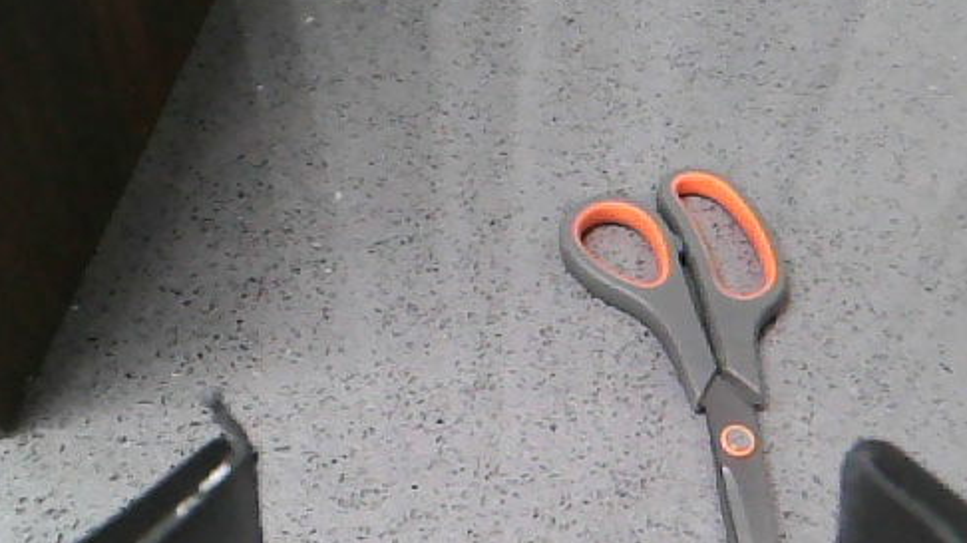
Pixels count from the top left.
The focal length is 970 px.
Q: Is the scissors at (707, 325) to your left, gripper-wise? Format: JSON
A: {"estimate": false}
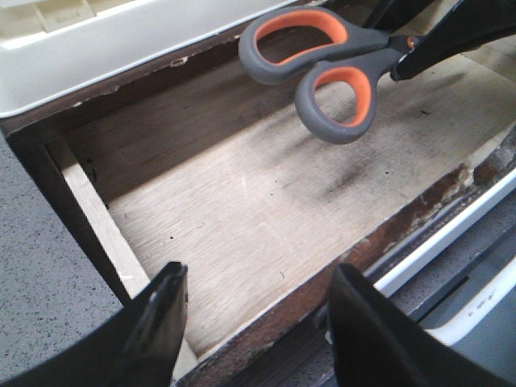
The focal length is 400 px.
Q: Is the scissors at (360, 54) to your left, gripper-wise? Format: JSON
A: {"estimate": false}
